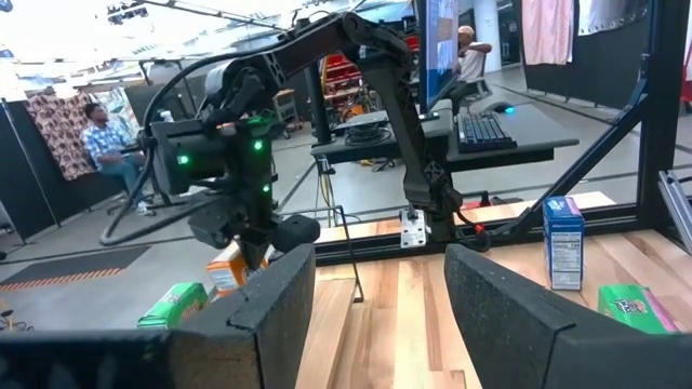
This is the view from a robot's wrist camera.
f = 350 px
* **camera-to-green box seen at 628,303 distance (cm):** 31.5
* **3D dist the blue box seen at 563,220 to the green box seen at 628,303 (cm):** 18.3
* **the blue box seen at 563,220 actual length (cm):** 13.6
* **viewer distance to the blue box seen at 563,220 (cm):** 48.1
